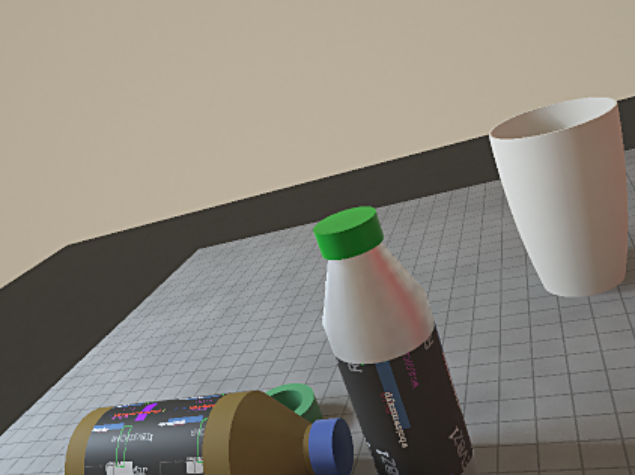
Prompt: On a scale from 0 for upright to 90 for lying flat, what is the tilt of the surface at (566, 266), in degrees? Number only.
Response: 10

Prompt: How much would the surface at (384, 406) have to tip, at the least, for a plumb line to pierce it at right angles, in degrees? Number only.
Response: 90

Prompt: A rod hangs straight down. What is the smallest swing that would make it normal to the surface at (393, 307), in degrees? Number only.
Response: 67

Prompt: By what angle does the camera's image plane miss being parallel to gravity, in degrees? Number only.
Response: 18

